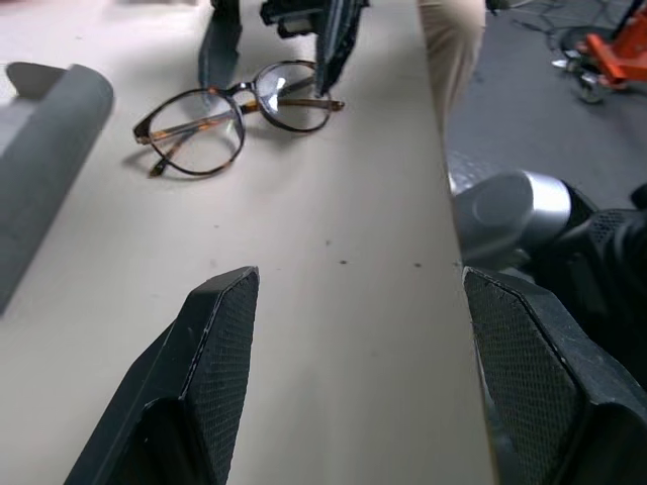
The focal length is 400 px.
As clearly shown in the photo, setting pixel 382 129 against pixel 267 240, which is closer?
pixel 267 240

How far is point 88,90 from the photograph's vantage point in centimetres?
23.8

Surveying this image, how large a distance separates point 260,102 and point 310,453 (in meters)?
0.20

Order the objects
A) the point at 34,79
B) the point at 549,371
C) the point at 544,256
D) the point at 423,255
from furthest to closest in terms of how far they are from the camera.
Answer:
1. the point at 544,256
2. the point at 34,79
3. the point at 423,255
4. the point at 549,371

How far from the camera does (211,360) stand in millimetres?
69

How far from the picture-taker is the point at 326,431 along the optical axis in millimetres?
146

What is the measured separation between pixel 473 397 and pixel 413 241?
0.08 meters

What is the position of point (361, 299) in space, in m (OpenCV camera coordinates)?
(0.017, 0.025, 0.179)

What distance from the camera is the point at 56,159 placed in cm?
21.1

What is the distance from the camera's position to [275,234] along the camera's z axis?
200mm

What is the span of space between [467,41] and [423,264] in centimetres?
90.6

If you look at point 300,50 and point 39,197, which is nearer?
point 39,197

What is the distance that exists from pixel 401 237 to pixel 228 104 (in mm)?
141

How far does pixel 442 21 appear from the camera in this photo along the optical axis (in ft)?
2.88

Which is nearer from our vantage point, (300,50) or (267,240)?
(267,240)

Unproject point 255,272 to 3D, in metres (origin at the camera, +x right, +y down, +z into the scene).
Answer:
(-0.018, 0.007, 0.106)

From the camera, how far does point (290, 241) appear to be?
7.77 inches

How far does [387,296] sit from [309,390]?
0.05 metres

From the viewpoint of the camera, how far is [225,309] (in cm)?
7.9

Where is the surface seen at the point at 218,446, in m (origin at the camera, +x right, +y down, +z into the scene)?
(-0.018, 0.036, 0.070)

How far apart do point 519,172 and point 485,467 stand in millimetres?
324

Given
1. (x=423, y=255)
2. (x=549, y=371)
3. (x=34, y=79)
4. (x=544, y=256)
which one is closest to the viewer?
(x=549, y=371)

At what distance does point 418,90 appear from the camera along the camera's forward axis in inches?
10.78
